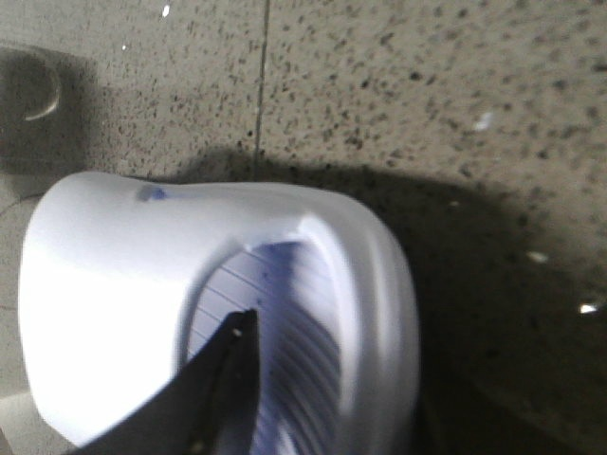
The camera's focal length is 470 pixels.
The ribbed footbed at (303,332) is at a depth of 0.11 metres.
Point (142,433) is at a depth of 0.07 metres.
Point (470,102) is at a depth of 0.11 metres.
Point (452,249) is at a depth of 0.11 metres.
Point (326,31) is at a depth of 0.14 metres.
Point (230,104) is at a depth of 0.17 metres.
